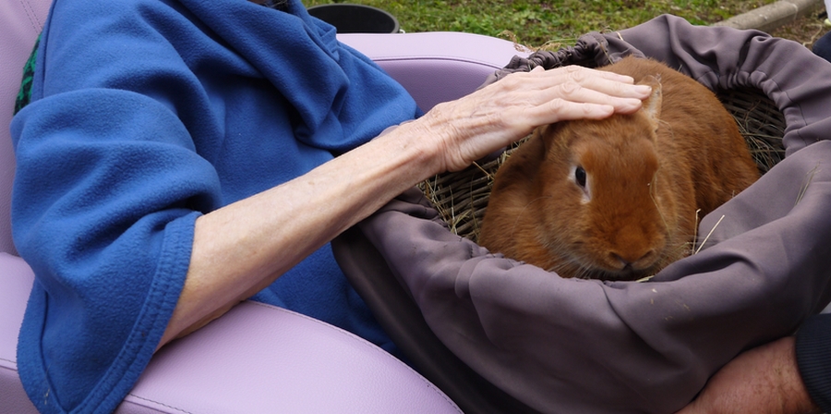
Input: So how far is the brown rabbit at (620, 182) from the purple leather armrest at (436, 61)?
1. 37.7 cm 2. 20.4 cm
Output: 1. 37.7 cm
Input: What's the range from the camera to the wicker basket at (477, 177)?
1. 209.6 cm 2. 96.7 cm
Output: 2. 96.7 cm
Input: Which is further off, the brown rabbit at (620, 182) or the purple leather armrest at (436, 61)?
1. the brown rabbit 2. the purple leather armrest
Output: 2. the purple leather armrest
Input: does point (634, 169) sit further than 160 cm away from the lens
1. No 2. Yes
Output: 1. No
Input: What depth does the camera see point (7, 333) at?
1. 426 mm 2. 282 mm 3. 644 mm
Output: 3. 644 mm
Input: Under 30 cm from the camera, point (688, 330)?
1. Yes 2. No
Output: 2. No
